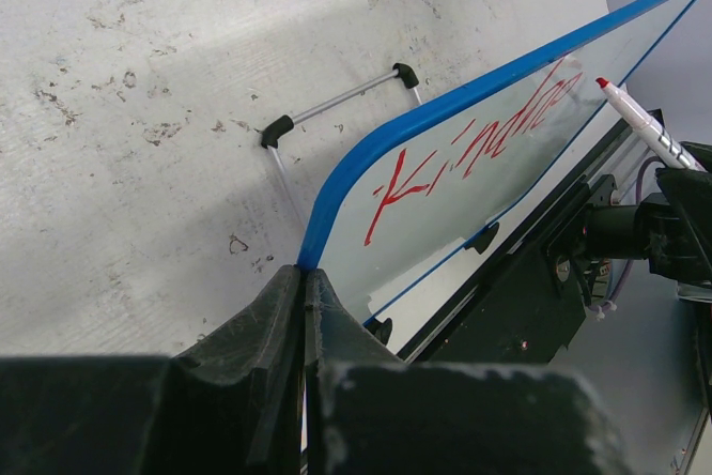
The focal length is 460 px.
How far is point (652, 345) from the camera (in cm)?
70.7
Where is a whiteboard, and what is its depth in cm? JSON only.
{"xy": [437, 172], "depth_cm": 16.7}
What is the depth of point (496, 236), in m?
0.453
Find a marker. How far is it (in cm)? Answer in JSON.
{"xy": [648, 129], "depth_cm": 22.6}
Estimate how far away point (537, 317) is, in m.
0.490
